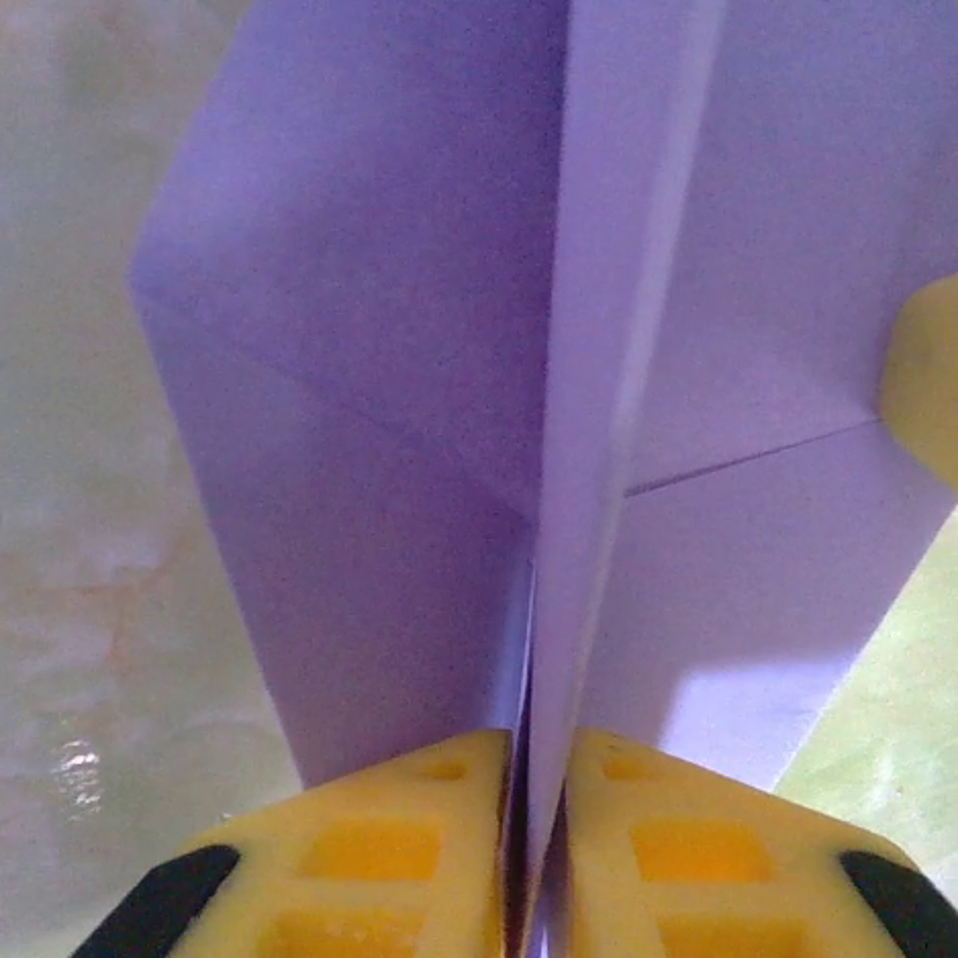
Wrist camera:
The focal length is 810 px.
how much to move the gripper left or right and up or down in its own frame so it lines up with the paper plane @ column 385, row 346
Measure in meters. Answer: Go 0.017 m left and 0.040 m up.
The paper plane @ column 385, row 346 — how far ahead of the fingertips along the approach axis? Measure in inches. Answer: Still 0.6 in.
